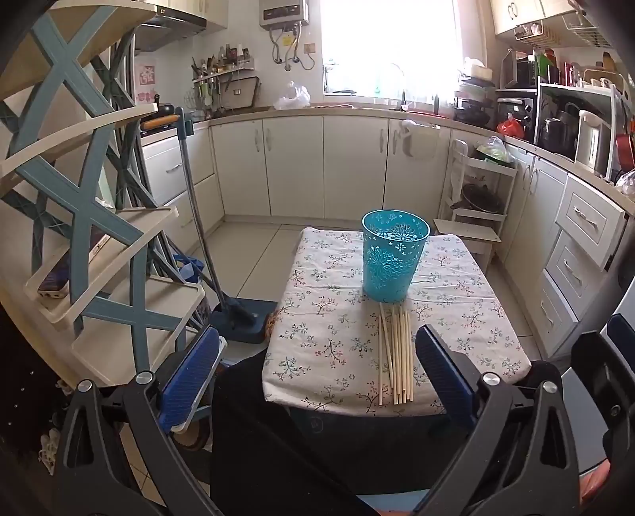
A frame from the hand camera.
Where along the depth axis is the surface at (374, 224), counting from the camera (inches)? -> 19.3 in
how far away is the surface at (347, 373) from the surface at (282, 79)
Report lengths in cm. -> 198.3 cm
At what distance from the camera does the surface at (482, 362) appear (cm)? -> 33.6 cm
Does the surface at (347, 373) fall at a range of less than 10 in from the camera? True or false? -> False
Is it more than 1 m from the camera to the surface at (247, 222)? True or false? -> True
